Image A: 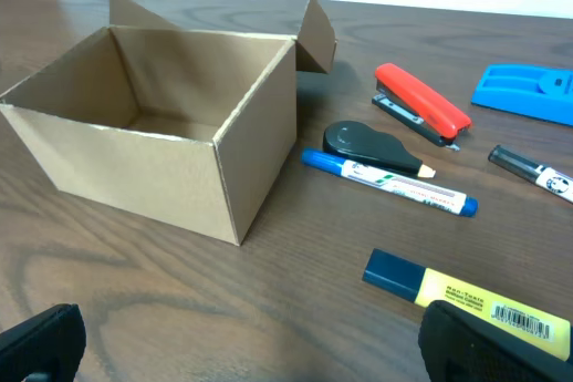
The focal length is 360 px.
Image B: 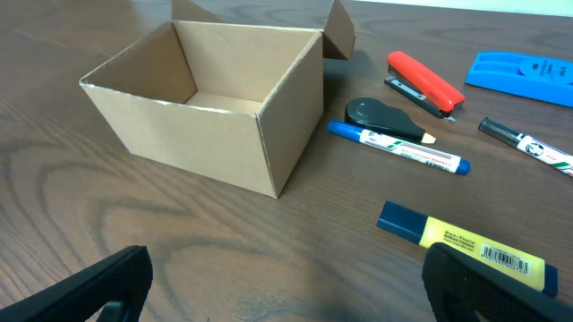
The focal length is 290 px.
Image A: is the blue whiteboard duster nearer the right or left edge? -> right
